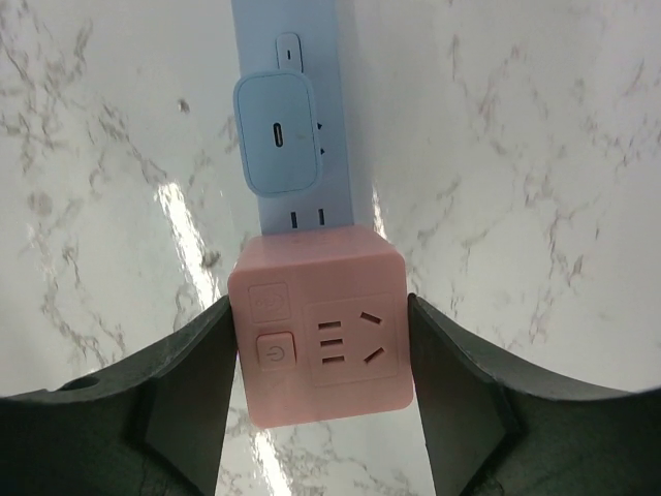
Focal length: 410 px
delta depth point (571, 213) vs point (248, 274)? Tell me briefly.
10 centimeters farther.
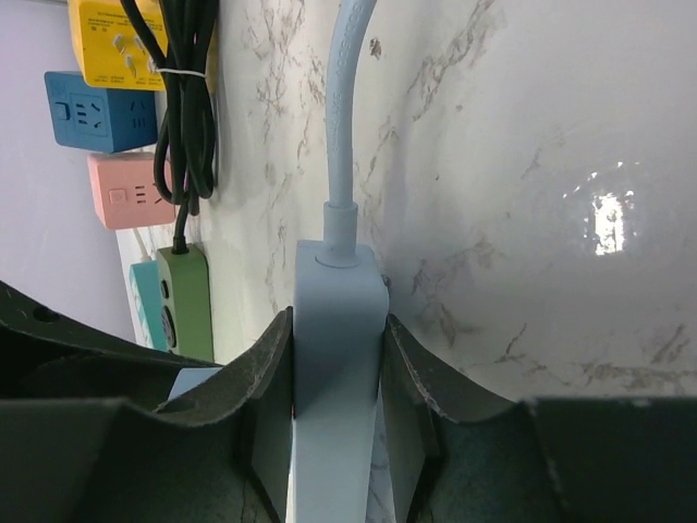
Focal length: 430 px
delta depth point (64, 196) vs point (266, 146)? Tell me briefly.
54 centimeters farther.
